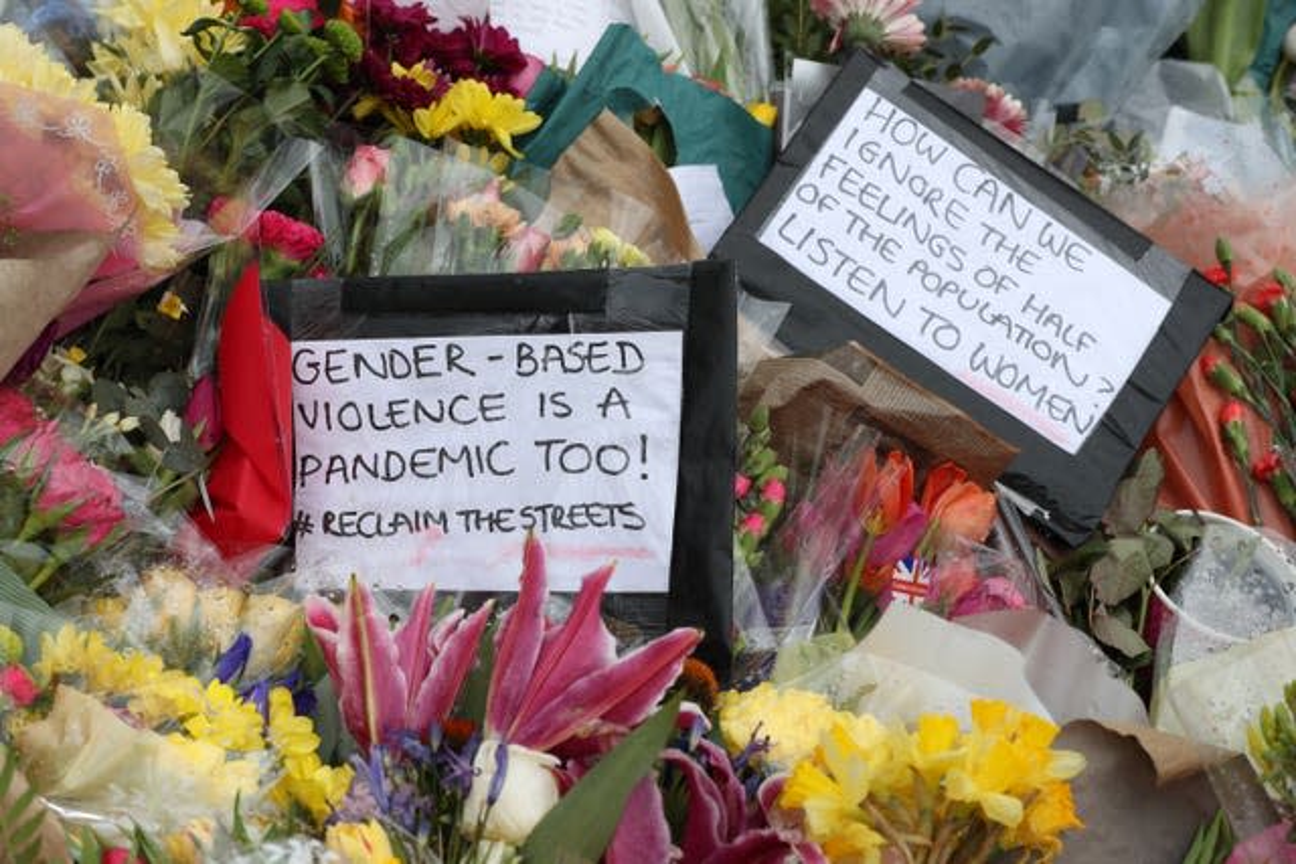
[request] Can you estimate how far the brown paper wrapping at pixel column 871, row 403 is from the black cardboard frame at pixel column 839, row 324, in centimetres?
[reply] Approximately 17.0 cm.
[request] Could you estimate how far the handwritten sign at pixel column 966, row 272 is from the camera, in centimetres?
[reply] Roughly 202.3 cm.
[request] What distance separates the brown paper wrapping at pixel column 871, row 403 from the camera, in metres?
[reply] 1.818 m, roughly.
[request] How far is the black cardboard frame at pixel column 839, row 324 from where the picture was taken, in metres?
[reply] Its depth is about 1.975 m.
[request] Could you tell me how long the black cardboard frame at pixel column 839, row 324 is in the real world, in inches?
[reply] I'd guess 14.2 in.
